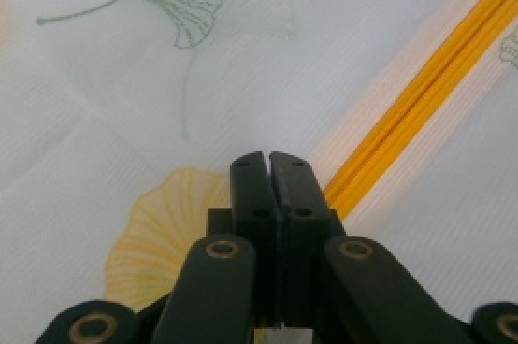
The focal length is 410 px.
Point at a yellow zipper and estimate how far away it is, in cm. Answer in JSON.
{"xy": [367, 171], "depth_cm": 11.5}
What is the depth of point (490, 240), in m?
0.110
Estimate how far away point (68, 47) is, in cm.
12.6
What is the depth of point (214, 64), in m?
0.124
